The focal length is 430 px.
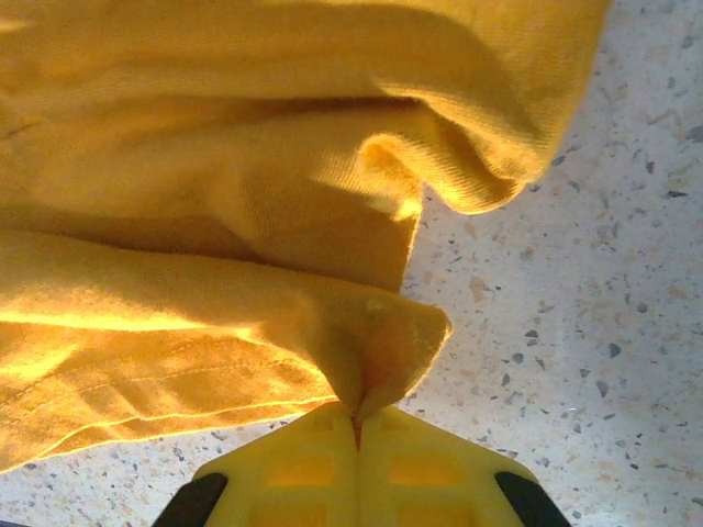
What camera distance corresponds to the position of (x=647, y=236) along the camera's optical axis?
0.089 metres

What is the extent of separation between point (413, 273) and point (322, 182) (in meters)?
0.030

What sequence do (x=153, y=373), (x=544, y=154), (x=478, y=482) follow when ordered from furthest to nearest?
(x=153, y=373)
(x=544, y=154)
(x=478, y=482)

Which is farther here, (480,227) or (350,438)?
(480,227)

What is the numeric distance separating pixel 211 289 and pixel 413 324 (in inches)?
1.91

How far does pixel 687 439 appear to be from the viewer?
10.0 cm

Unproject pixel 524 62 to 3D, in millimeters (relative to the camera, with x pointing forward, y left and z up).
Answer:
(79, -32, 38)

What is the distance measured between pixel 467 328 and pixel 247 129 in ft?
0.225

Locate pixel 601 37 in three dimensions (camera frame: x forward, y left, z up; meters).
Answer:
(0.080, -0.047, 0.043)

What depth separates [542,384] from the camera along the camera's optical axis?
0.340 ft

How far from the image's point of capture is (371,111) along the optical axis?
0.289 ft

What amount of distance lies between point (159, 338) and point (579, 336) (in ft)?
0.353

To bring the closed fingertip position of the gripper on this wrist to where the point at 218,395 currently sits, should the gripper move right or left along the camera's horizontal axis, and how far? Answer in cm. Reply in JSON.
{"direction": "left", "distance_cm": 3.9}

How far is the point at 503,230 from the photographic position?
0.095 m

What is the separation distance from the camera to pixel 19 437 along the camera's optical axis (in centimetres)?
13.5

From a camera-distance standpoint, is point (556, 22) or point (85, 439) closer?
point (556, 22)

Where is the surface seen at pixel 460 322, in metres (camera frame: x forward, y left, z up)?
(0.103, -0.026, -0.013)

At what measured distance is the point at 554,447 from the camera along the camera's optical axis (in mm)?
108

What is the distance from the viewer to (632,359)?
9.7 cm

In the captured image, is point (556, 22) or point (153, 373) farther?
point (153, 373)

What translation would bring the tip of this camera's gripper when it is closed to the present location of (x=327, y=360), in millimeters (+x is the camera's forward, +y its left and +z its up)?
(9, 7, 13)

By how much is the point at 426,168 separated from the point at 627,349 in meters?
0.062

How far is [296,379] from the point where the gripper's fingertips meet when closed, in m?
0.026

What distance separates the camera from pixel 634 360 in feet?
0.319

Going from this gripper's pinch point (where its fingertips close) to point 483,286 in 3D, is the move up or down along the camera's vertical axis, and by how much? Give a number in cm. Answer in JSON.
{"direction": "up", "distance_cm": 3.0}

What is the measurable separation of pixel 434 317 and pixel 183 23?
0.275 feet

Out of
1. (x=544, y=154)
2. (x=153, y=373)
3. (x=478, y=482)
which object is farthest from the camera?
(x=153, y=373)
